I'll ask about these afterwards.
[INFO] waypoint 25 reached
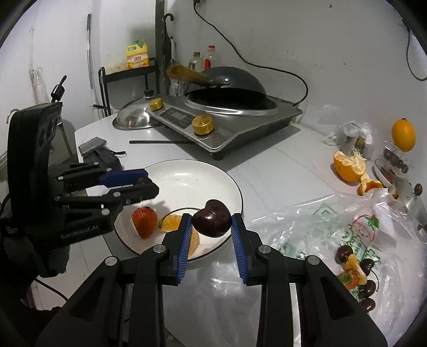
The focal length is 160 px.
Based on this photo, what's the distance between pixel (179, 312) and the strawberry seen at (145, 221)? Approx. 12 centimetres
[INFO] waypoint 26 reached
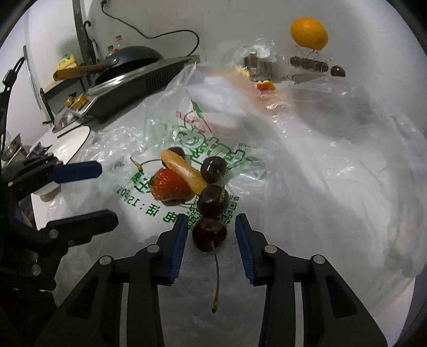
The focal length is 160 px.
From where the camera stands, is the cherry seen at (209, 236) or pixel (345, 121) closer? The cherry seen at (209, 236)
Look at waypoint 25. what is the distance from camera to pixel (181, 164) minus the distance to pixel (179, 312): Approx. 16 centimetres
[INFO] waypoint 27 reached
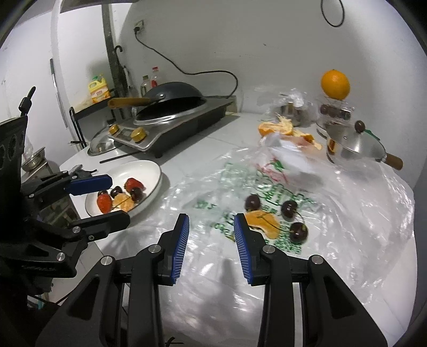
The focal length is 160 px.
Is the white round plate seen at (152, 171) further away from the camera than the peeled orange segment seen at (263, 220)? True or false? True
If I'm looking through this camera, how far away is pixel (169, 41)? Approx. 63 centimetres
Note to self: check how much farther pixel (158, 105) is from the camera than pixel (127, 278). Approx. 47 centimetres
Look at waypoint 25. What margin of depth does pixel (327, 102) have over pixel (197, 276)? Approx. 28 centimetres
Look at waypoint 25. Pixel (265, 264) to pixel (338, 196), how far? Approx. 19 centimetres
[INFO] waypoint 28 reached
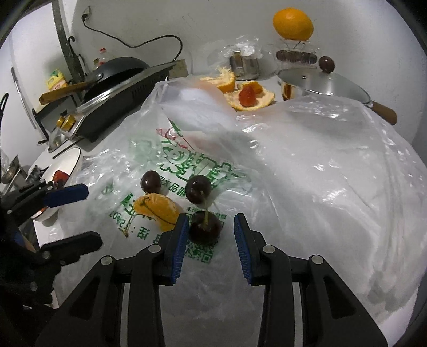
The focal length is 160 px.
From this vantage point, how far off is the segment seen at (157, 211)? Approx. 14 centimetres
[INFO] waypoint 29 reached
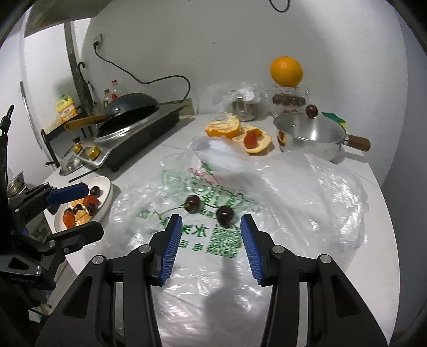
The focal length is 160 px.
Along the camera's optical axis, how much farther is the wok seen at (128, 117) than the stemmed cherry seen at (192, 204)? Approx. 27 centimetres
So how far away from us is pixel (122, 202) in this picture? Approx. 28 centimetres
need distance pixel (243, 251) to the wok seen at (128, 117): Approx. 56 centimetres
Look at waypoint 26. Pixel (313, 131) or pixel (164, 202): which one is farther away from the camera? Pixel (313, 131)
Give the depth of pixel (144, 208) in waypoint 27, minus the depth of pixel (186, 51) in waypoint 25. -52 centimetres
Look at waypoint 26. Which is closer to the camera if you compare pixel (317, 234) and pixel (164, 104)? Pixel (317, 234)
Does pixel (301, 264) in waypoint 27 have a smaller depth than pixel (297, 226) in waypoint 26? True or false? True
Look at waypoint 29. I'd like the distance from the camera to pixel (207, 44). Approx. 48 centimetres
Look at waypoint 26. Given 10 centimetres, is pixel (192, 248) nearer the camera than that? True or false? False
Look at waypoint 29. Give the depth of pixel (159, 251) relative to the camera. Approx. 8 centimetres
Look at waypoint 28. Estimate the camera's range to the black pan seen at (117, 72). Approx. 40 centimetres
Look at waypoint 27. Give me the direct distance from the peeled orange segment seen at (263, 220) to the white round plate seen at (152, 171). Approx. 25 centimetres
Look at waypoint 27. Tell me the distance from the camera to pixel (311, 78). Approx. 44 centimetres
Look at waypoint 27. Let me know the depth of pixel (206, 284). Approx. 16 centimetres
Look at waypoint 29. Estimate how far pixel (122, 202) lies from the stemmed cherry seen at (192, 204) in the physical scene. Approx. 15 centimetres
